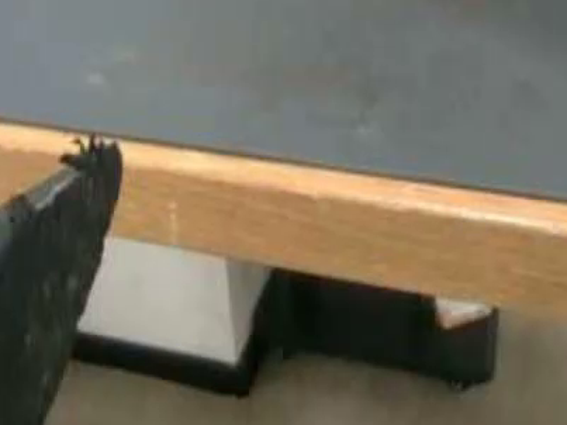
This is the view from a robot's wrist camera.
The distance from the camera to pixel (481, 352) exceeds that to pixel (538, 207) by 94.3 centimetres.
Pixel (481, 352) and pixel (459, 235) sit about 99.4 centimetres from each other.
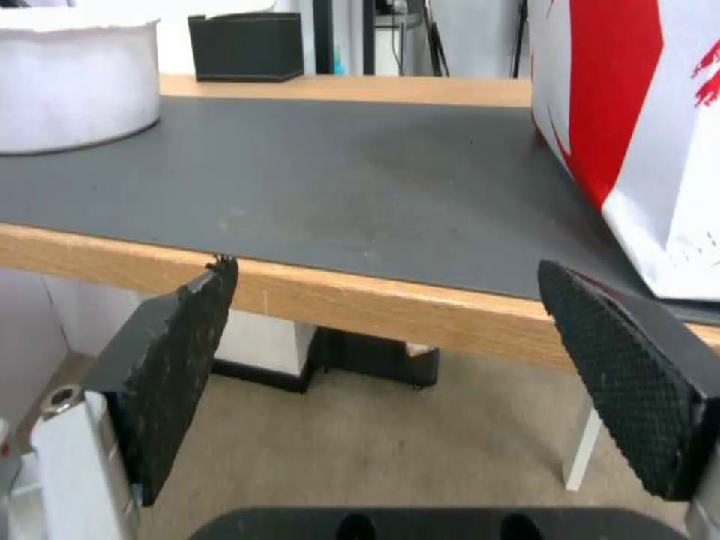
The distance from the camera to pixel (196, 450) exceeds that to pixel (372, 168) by 72.0 centimetres.
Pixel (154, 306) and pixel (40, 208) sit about 33.0 centimetres from each other.
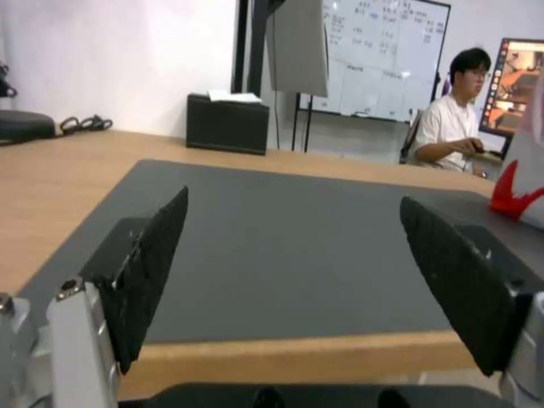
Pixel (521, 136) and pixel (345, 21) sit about 249.3 centimetres from each other.
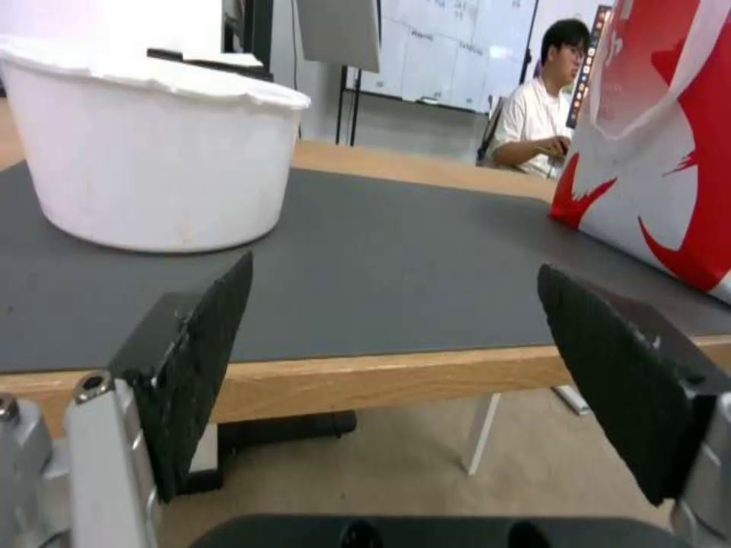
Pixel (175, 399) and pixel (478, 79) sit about 333.5 centimetres from each other.
